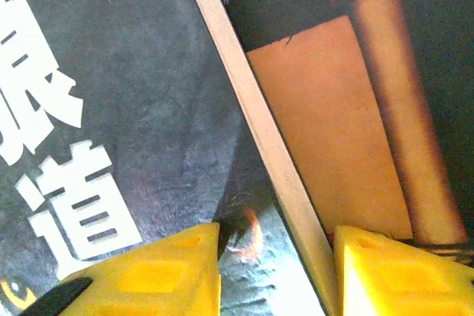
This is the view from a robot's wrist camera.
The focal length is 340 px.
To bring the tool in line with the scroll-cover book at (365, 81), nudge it right.
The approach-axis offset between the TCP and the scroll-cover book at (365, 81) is 8 millimeters.
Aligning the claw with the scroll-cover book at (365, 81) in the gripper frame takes 20 millimeters right and 44 millimeters up.
